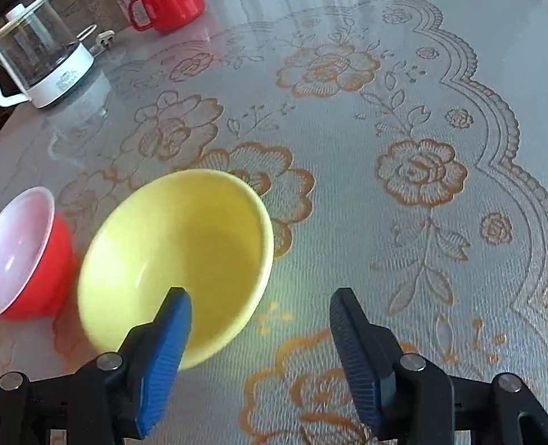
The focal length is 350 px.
point <392, 241> camera distance (cm): 17.8
point <138, 206> depth from viewpoint (cm): 19.5
point <507, 143> vs point <369, 114> farther: point <369, 114>
estimated depth of point <275, 261> (cm): 19.4
